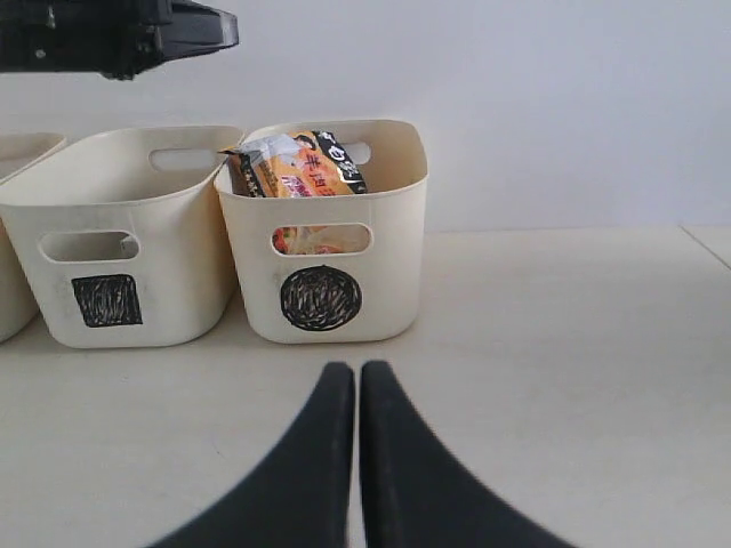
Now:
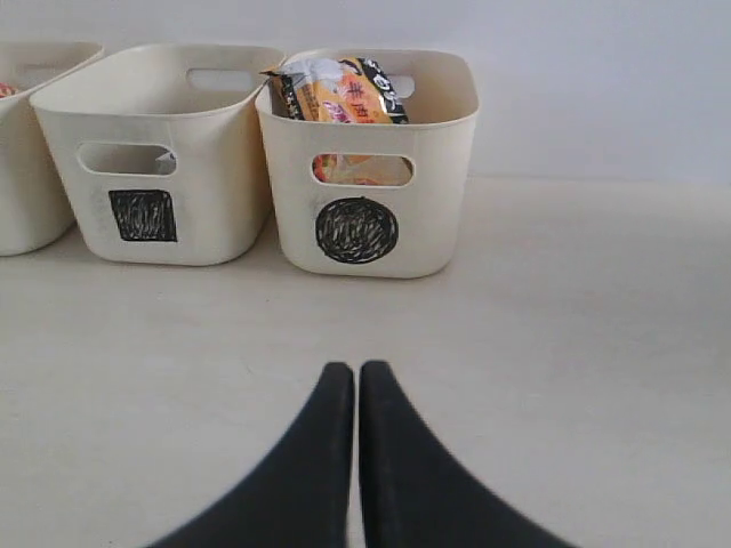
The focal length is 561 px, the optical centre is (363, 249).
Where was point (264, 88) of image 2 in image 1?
[223, 167]
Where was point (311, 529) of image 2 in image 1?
on the gripper
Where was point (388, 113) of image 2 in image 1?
[346, 181]
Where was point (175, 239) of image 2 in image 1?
[140, 321]
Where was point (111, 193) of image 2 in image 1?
[74, 281]
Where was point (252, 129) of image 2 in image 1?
[213, 208]
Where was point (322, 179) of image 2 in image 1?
[284, 251]
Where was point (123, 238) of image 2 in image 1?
[88, 324]
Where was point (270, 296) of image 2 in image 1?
[239, 370]
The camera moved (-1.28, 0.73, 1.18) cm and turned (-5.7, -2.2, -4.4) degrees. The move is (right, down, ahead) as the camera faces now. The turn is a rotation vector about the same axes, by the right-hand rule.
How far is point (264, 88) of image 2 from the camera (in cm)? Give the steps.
Same point in image 1: (223, 167)
Lens distortion: small
With the camera's turn undone = (223, 167) rotated by (5.7, 2.2, 4.4) degrees = (252, 100)
Disparity in x = 252 - 264 = -12 px
Pixels from centre = 252 - 363 = -111 px
Depth = (focal length × move right - pixels from centre × move ahead) / disparity = (561 × (-1.28) - (-111) × 1.18) / (-12) = (-718.08 - (-130.98)) / (-12) = -587.1 / (-12) = 48.9 cm
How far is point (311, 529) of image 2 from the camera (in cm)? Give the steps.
Same point in image 1: it moves with the camera, so can't triangulate
Depth by eye ≈ 6.1 cm
